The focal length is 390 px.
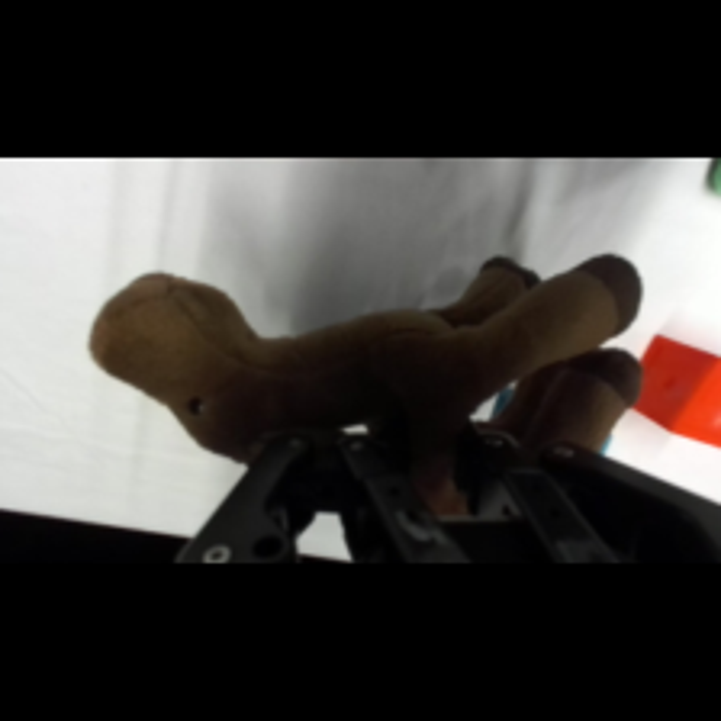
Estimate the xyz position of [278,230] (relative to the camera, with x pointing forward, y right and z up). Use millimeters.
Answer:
(251, -54, 87)

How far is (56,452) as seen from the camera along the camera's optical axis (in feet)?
0.99

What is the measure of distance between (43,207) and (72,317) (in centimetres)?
6.9

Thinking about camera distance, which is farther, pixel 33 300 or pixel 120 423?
pixel 120 423

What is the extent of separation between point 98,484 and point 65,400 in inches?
2.94

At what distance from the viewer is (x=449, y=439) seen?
0.436 ft

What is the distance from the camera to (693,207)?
10.07 inches

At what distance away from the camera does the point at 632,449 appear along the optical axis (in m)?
0.32

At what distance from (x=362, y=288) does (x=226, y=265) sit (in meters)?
0.09

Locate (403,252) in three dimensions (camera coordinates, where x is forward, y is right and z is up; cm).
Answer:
(25.8, 2.8, 7.5)

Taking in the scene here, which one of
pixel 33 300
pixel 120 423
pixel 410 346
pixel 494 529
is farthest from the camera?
pixel 120 423

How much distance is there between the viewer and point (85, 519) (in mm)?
324

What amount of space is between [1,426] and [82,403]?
0.07 m

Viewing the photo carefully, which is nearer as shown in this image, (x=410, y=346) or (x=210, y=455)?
(x=410, y=346)

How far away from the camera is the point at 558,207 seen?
252mm

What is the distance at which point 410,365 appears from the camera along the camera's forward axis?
125mm

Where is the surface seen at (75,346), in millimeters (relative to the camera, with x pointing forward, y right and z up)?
(272, -200, 14)

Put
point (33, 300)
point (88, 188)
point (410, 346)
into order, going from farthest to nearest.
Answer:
1. point (33, 300)
2. point (88, 188)
3. point (410, 346)

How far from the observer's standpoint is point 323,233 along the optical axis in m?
0.25

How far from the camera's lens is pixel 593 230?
0.847 ft

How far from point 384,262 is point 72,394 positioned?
246mm

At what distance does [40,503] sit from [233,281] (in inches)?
9.85
